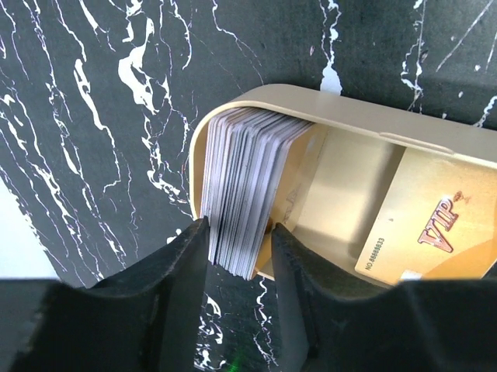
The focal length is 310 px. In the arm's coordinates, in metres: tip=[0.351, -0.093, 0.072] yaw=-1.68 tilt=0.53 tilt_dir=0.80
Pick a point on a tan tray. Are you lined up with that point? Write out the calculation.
Tan tray: pixel (356, 177)
Going straight down, the gripper lands at: (239, 226)
Offset right in the image ≈ 0.046 m
Offset up in the image ≈ 0.012 m
Image right, in the arm's axes = (cos(yaw), sin(yaw)) = (cos(-1.68), sin(-1.68)) = (-0.109, -0.994)
Image up, in the arm's axes = (-sin(yaw), cos(yaw)) = (0.994, -0.109)
Move = offset right × image right + offset up × image up = 0.046 × (-0.109, -0.994) + 0.012 × (0.994, -0.109) = (0.007, -0.047) m
Goal = tip + move = (0.351, -0.093) + (0.007, -0.047) = (0.358, -0.140) m
Distance to move = √(0.007² + (-0.047)²) = 0.048 m
Lined up (within 0.02 m)? 0.048 ≥ 0.02, so no
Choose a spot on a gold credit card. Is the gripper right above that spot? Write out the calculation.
Gold credit card: pixel (433, 229)
Going straight down, the gripper lands at: (239, 226)
Offset right in the image ≈ 0.086 m
Offset up in the image ≈ 0.001 m
Image right, in the arm's axes = (cos(yaw), sin(yaw)) = (cos(-1.68), sin(-1.68)) = (-0.109, -0.994)
Image up, in the arm's axes = (-sin(yaw), cos(yaw)) = (0.994, -0.109)
Move = offset right × image right + offset up × image up = 0.086 × (-0.109, -0.994) + 0.001 × (0.994, -0.109) = (-0.008, -0.086) m
Goal = tip + move = (0.351, -0.093) + (-0.008, -0.086) = (0.343, -0.179) m
Distance to move = √((-0.008)² + (-0.086)²) = 0.086 m
Lined up (within 0.02 m)? 0.086 ≥ 0.02, so no
